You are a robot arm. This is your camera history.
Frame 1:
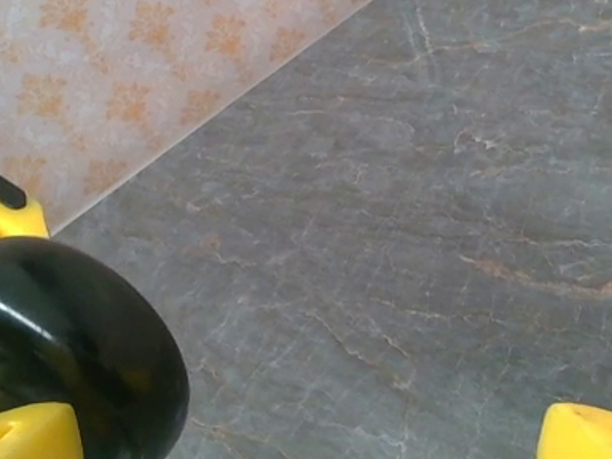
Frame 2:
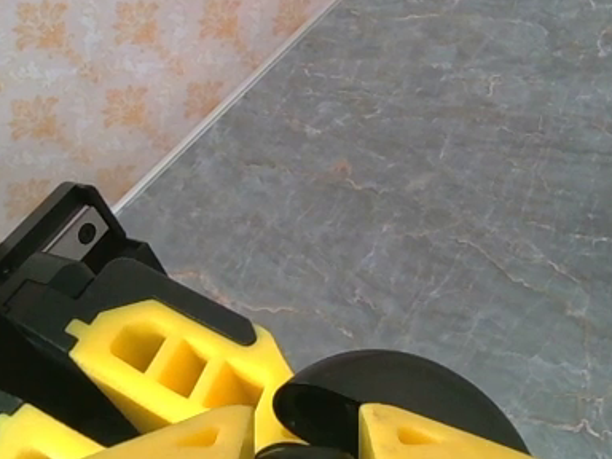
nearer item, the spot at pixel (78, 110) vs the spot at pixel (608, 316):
the spot at pixel (608, 316)
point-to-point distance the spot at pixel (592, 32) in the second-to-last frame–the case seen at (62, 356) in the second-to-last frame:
57.7 cm
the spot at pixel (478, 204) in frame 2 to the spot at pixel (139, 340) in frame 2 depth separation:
31.6 cm
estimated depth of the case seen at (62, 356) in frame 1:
9.5 cm
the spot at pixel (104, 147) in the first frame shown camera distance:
72.5 cm
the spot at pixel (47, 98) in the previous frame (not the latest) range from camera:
66.5 cm
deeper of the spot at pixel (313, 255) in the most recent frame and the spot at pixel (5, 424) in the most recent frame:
the spot at pixel (313, 255) in the most recent frame
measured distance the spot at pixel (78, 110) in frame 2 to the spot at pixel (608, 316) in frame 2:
53.3 cm
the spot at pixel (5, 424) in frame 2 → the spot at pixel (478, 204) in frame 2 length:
38.3 cm
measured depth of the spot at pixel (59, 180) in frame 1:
71.3 cm
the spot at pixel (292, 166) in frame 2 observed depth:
56.2 cm
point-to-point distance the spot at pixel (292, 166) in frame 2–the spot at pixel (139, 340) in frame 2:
43.4 cm
